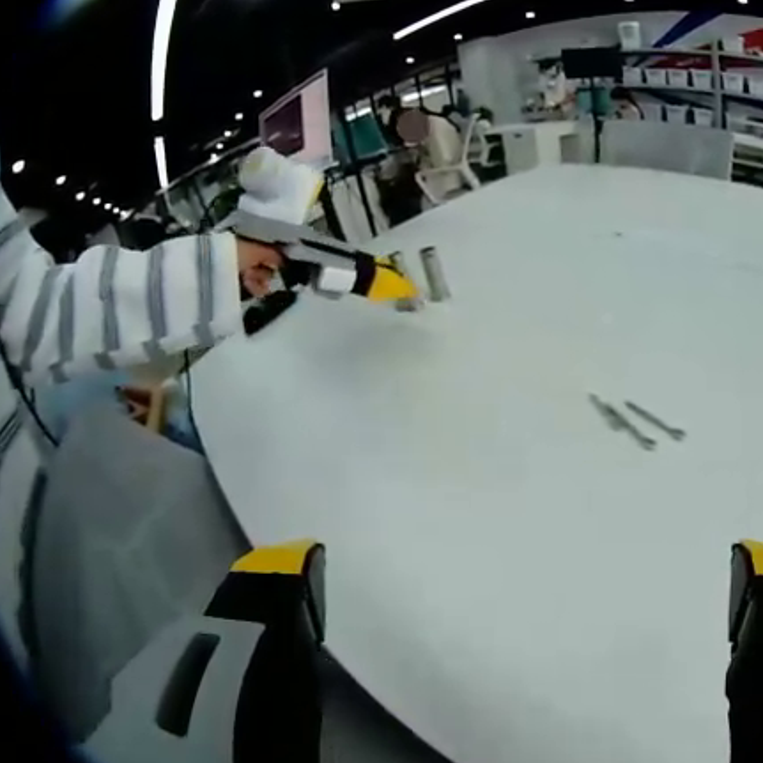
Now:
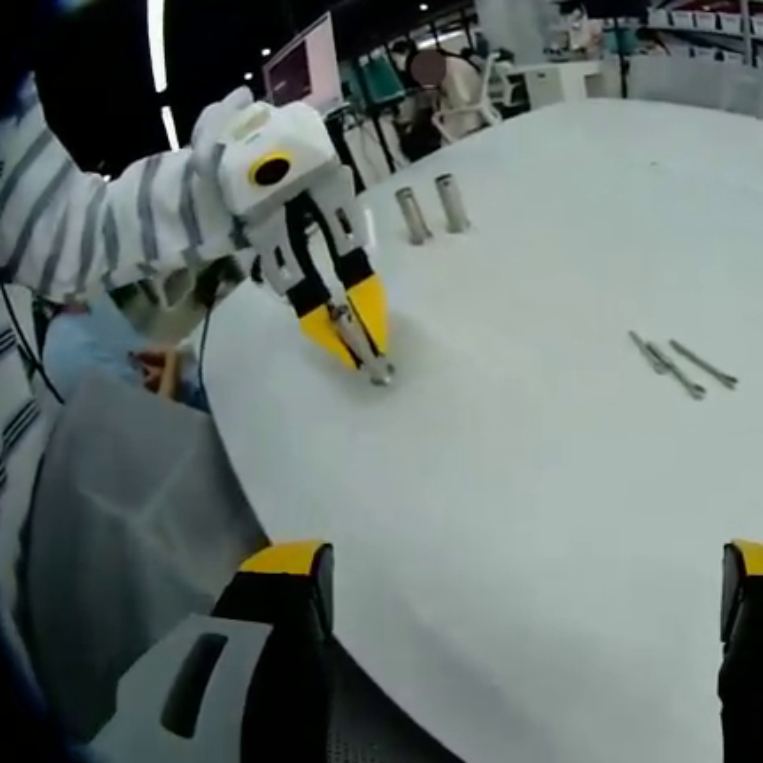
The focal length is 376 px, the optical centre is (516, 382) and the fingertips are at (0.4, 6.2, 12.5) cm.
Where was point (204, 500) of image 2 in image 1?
[198, 532]
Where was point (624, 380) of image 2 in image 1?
[585, 438]
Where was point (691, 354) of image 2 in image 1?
[644, 412]
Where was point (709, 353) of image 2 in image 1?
[660, 411]
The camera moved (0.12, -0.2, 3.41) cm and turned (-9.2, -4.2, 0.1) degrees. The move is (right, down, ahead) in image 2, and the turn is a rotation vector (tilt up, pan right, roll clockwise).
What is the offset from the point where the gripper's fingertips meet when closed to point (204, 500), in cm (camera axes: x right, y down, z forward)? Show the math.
In image 1: (198, 532)
Lens distortion: too large to triangulate
Depth ≈ 20.6 cm
Right of the camera ≈ -24.4 cm
Down from the camera ≈ 9.2 cm
Offset = (right, down, depth) − fingertips = (-24.4, 9.2, 20.6) − (0.4, 6.2, 12.5) = (-24.8, 3.0, 8.1) cm
Would the fingertips close on that exact spot? no
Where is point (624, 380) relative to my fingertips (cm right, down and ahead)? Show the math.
In image 1: (585, 438)
Lens distortion: too large to triangulate
Depth ≈ 21.7 cm
Right of the camera ≈ 6.4 cm
Down from the camera ≈ -0.2 cm
Offset = (right, down, depth) − fingertips = (6.4, -0.2, 21.7) − (0.4, 6.2, 12.5) = (6.0, -6.4, 9.2) cm
Would the fingertips close on that exact spot? no
